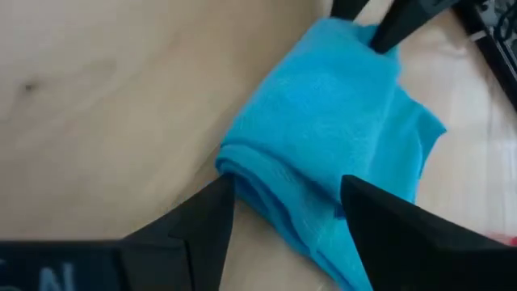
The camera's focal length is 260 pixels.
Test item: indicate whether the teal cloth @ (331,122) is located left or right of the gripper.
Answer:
Looks like right.
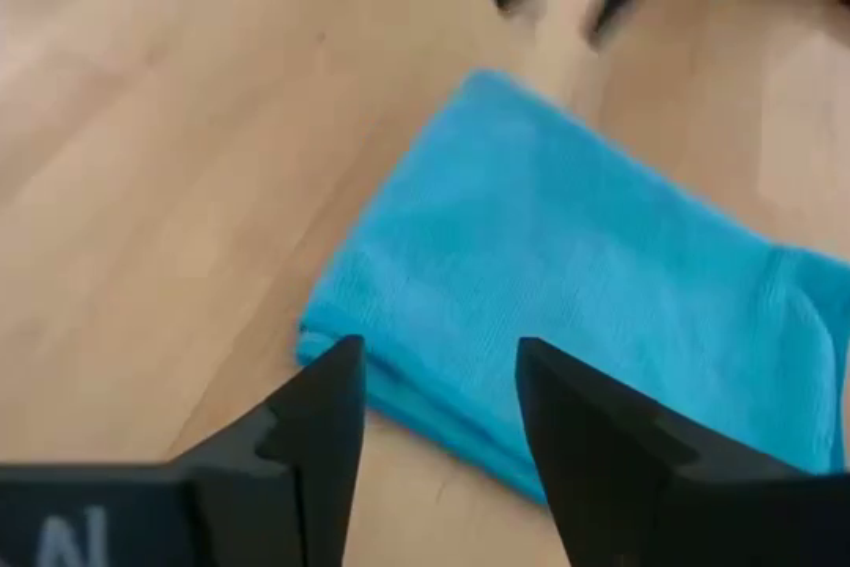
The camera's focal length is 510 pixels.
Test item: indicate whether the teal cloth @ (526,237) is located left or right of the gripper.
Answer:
Looks like right.
